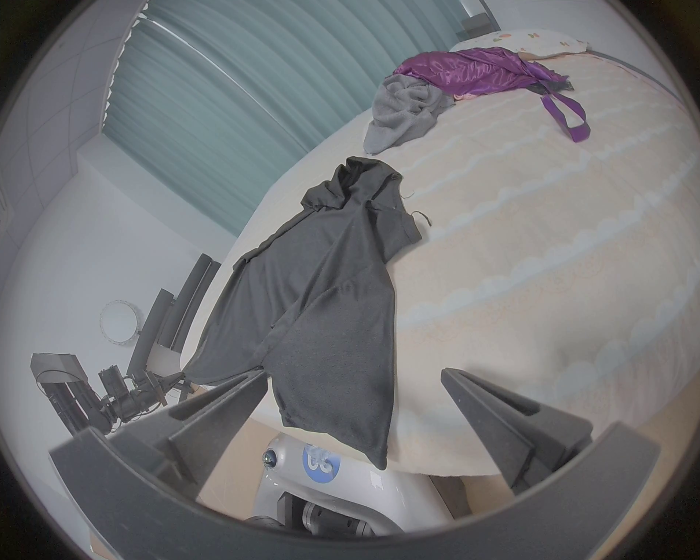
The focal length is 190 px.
### Find out if the point at (x=349, y=453) is farther than 0.06 metres from the camera
yes

### Looking at this photo, what's the depth of the point at (x=362, y=385), in meters?
0.135

### Estimate how far the point at (x=362, y=385) lies from the point at (x=500, y=138) in the physical scene. Report lengths in meters.
0.327

### Depth-wise, the point at (x=225, y=200) or the point at (x=221, y=346): which comes first?
point at (x=221, y=346)

### Compute the norm of the vector from the point at (x=225, y=200) to the point at (x=400, y=431). Report lengths in meters.
2.576

### I need to know: is the point at (x=400, y=431) over 0.087 metres from the camera?
yes

### the depth at the point at (x=500, y=138), in meters?
0.170

### Give me the depth of the point at (x=373, y=218). Report lengths in meters.
0.196

